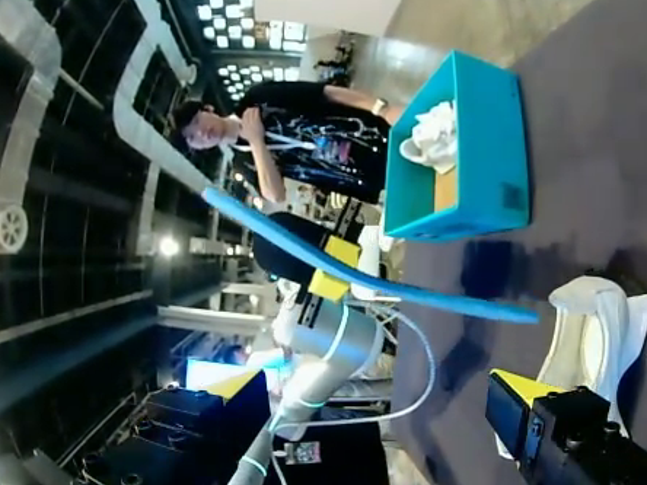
Query: Would you say the spot at (389, 427) or the insole seen at (359, 278) is farther from the camera? Answer in a sentence.
Result: I think the spot at (389, 427).
Query: Estimate the distance between the camera and the spot at (118, 274). Measure in metres. Tell me briefly.
Result: Somewhere near 4.85 m.
Query: Does the camera see the spot at (589, 404) at a greater distance than the spot at (203, 259)? Reply YES or NO.
Result: NO
Query: distance camera the spot at (217, 262)
Measure in metres. Tell me briefly.
Result: About 7.44 m.
Query: Give an estimate of the distance between the spot at (203, 259) and the spot at (389, 427). Measure in metres. Tell me briefly.
Result: roughly 7.14 m
Query: From this vantage point, how far off is the spot at (155, 350) in metres? Answer in a sentence.
Result: I'd say 5.95 m.
